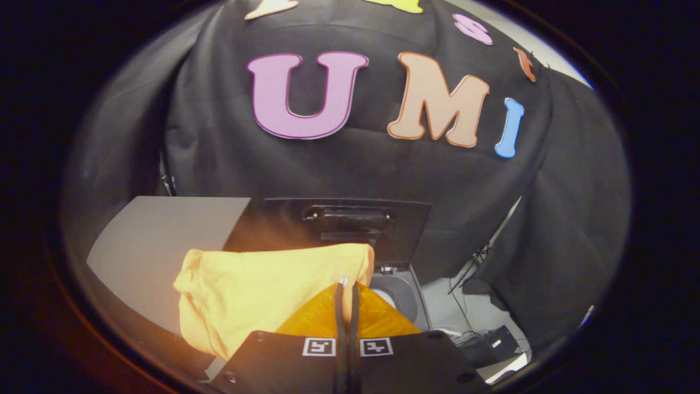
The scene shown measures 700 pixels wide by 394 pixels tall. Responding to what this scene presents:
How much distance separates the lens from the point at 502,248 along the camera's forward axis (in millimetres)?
896

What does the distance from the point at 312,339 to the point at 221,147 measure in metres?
0.651

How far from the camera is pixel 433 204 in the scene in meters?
0.674

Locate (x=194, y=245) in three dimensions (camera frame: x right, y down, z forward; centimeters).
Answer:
(-24.4, 8.0, 22.0)

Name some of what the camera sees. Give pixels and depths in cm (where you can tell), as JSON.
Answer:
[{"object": "yellow cloth", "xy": [254, 290]}, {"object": "washing machine", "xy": [404, 293], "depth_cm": 42.8}]

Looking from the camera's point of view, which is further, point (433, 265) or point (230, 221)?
point (433, 265)

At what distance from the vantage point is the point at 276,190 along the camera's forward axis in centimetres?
61.8

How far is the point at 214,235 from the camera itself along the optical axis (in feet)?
0.817

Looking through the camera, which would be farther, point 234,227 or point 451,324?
point 451,324

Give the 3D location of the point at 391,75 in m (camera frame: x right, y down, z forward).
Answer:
(0.105, -0.362, 0.399)

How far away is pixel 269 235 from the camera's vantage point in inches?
15.62

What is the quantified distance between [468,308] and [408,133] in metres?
1.271

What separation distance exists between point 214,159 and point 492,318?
1812 mm

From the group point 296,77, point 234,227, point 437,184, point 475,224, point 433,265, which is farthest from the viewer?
point 433,265

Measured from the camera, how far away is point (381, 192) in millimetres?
632

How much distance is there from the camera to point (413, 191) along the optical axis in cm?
63.4

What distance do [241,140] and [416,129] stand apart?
51.3 centimetres

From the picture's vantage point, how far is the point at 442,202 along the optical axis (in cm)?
66.9
